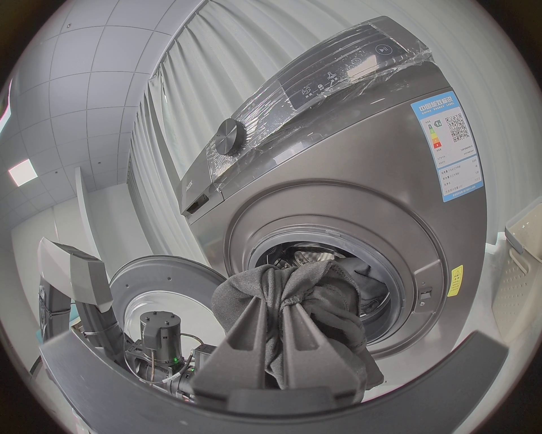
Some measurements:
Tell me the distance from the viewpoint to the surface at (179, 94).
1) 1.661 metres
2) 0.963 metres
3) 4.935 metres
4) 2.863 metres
2) 0.963 metres
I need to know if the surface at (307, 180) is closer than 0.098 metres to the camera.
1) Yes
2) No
2) No
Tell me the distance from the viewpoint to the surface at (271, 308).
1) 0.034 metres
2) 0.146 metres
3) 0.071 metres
3) 0.071 metres
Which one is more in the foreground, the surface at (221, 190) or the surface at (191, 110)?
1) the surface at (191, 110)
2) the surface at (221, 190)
2) the surface at (221, 190)
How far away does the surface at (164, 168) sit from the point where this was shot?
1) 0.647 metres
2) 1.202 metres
2) 1.202 metres
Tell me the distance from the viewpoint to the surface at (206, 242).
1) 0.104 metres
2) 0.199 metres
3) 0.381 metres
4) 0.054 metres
3) 0.381 metres
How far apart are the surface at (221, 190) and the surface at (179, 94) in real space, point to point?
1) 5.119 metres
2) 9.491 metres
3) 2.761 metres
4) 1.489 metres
4) 1.489 metres
